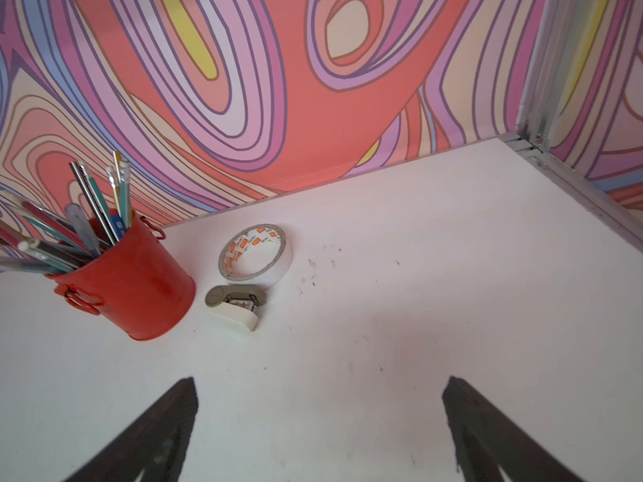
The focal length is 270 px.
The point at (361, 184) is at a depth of 42 cm.
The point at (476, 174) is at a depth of 37 cm.
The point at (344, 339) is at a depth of 26 cm.
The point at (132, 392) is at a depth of 27 cm.
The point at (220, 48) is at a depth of 36 cm.
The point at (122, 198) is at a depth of 24 cm.
